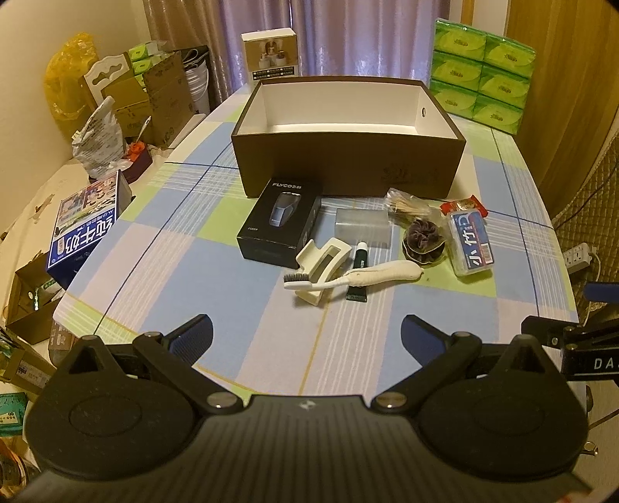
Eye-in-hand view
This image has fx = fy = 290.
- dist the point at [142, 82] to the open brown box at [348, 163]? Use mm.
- 1129 mm
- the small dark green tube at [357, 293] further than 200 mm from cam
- Yes
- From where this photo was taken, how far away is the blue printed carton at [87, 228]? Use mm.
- 523 mm
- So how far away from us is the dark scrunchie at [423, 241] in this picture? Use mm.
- 351 mm
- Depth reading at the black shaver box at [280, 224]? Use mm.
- 363 mm
